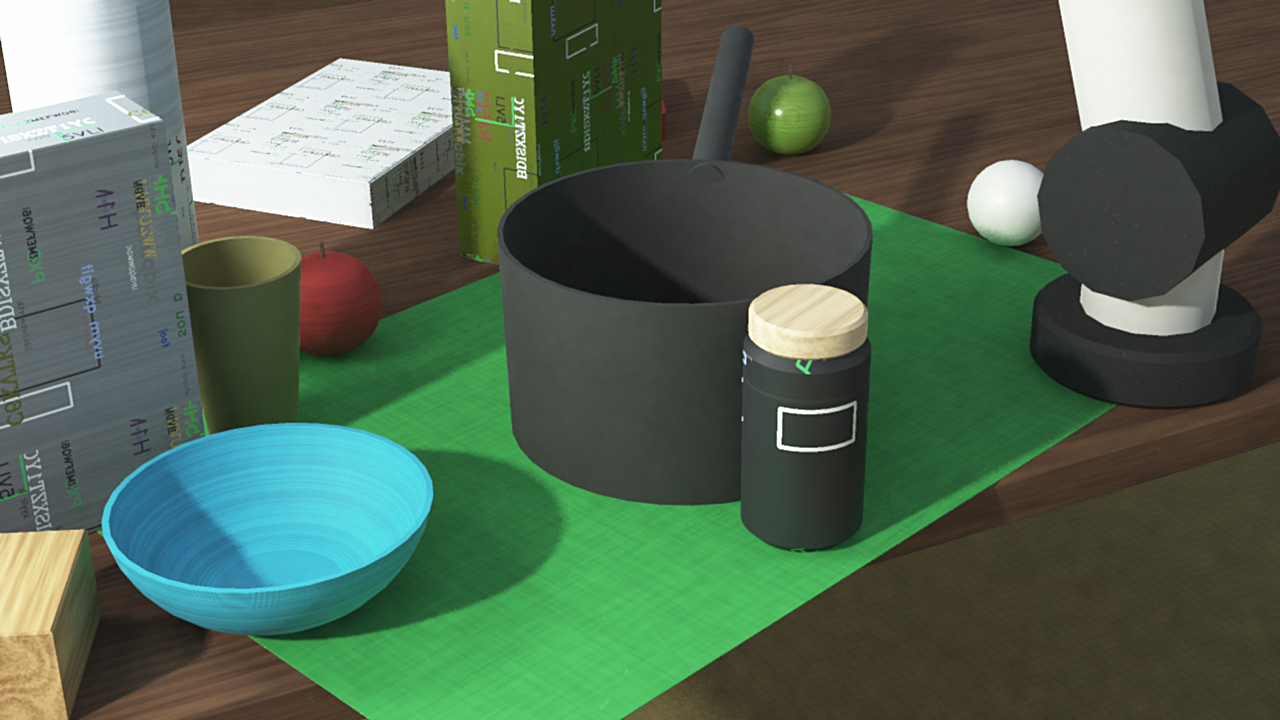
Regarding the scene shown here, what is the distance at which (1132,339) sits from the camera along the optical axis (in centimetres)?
107.4

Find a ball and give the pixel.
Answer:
(1006,203)

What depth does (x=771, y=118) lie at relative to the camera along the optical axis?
1.405m

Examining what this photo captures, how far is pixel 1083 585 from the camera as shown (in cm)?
204.6

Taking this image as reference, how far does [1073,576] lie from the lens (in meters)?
2.062

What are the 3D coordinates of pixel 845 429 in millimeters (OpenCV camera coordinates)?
(98, 33, 913)

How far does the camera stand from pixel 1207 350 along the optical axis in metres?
1.061

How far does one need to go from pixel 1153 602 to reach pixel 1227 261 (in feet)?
2.760

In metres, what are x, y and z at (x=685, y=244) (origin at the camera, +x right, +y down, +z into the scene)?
(0.027, -0.068, 1.128)

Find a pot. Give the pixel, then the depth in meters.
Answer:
[649,363], 0.948 meters

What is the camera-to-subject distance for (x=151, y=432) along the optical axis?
0.967m

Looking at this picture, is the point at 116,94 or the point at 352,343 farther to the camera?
the point at 352,343

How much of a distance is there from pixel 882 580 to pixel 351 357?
3.420ft

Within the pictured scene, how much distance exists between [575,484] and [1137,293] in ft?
1.074

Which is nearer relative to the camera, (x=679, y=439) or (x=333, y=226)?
(x=679, y=439)

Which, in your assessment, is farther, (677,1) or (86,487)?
(677,1)

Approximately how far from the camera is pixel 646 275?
3.723ft

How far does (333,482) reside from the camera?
0.960 meters

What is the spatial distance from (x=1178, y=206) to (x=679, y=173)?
0.921ft
